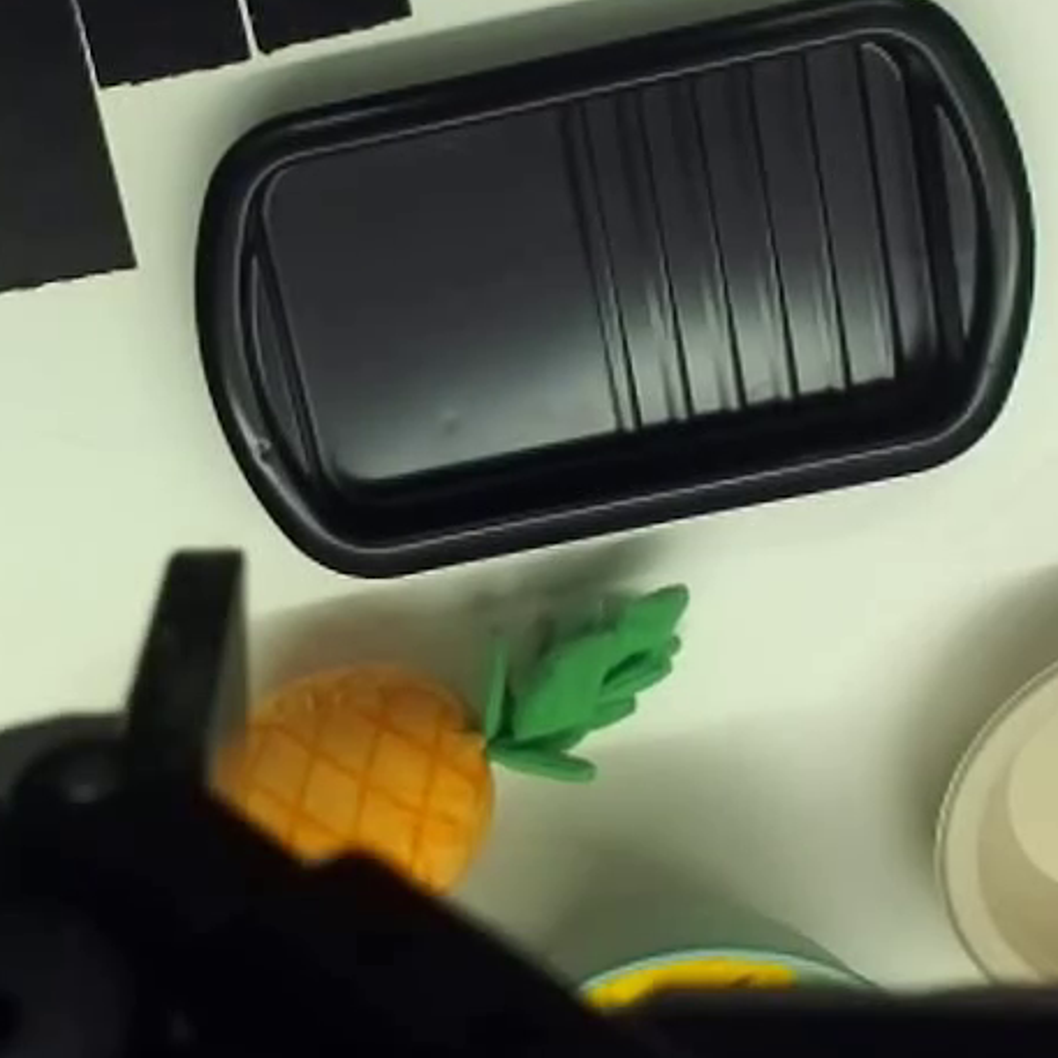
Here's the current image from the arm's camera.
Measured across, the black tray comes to 15.5 cm.
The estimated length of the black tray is 26.4 cm.
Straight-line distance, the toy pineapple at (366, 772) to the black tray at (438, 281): 15.8 cm.
